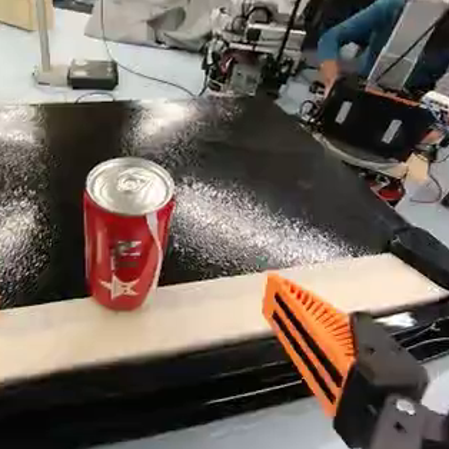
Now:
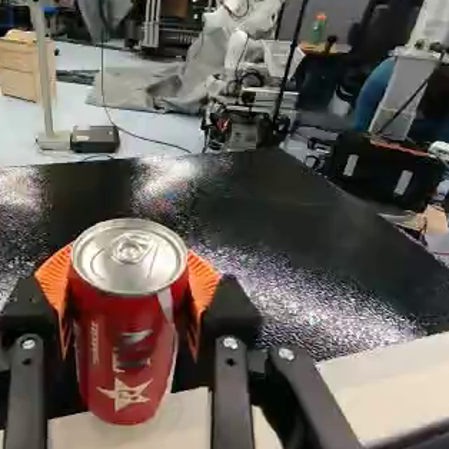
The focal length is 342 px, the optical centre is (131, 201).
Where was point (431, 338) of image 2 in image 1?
[352, 260]
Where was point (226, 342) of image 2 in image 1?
moved
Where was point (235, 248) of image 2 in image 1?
[208, 185]
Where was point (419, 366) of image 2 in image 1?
[336, 278]
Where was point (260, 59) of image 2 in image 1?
out of view
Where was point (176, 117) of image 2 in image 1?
[178, 54]
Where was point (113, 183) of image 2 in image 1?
[113, 125]
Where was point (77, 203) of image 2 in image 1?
[73, 141]
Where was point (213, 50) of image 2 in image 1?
out of view
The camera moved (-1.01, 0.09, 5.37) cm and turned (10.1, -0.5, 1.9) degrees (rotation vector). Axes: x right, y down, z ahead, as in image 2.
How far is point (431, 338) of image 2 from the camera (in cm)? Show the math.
Same point in image 1: (352, 260)
Lens distortion: too large to triangulate
Depth by eye ≈ 24.6 cm
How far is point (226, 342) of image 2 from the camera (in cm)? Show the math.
Same point in image 1: it moved, so can't triangulate
Depth by eye ≈ 12.6 cm
